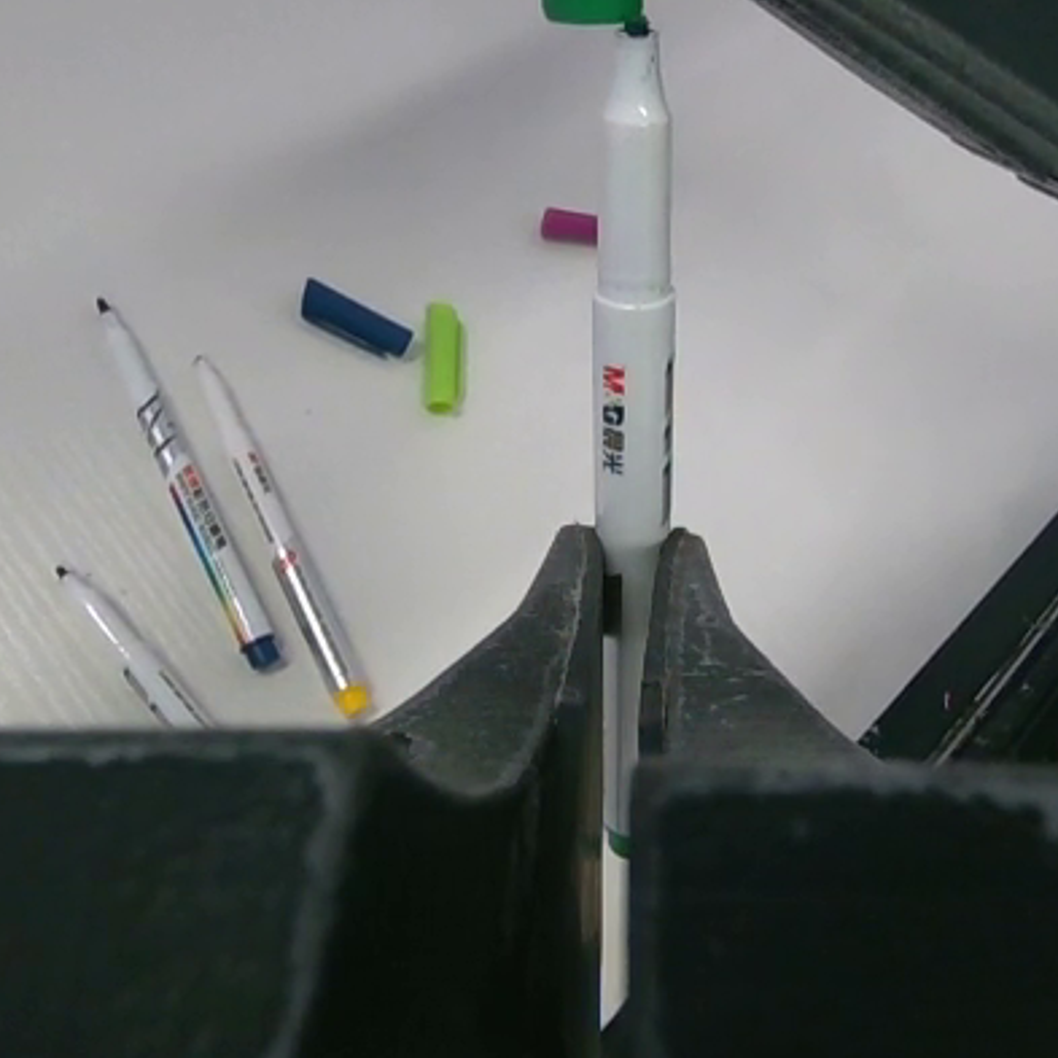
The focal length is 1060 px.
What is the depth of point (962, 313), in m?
0.54
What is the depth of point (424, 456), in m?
0.37
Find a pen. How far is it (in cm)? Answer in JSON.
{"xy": [208, 534], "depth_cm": 32.2}
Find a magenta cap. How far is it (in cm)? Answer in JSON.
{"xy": [561, 224], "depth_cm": 43.7}
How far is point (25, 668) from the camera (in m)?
0.29
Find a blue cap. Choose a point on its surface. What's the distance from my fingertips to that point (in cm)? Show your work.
Where the fingertips would meet: pixel (695, 568), depth: about 14.9 cm
Blue cap: pixel (327, 308), depth: about 37.3 cm
Ahead = object depth - fingertip depth = 37.3 - 14.9 = 22.4 cm
Right of the fingertips: about -12.9 cm
Down from the fingertips: about -6.4 cm
Distance = sqrt(ahead^2 + right^2 + down^2) = sqrt(22.4^2 + (-12.9)^2 + (-6.4)^2) = 26.6 cm
